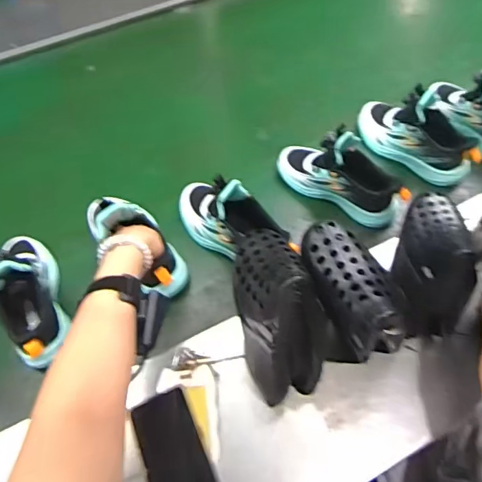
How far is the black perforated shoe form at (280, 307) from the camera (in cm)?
49.8
